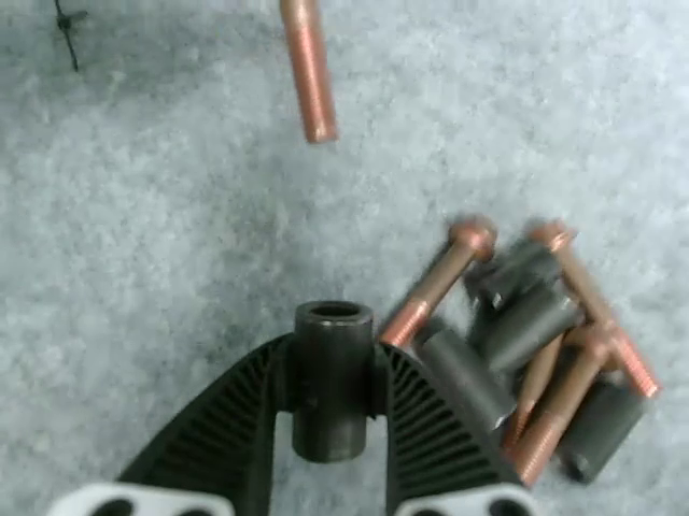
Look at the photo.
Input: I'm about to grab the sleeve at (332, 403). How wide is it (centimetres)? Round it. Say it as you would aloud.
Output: two centimetres
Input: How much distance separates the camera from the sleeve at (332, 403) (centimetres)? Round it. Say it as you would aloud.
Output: eleven centimetres
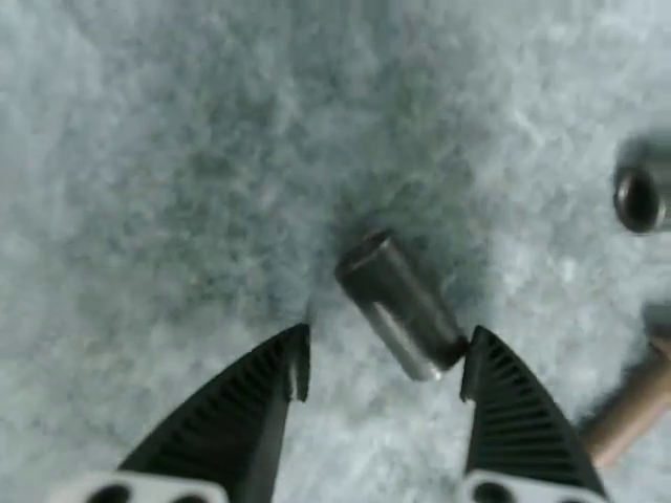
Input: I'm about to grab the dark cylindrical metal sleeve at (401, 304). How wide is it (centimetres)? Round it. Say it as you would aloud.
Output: two centimetres
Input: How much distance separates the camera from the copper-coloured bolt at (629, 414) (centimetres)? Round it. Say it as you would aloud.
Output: thirteen centimetres
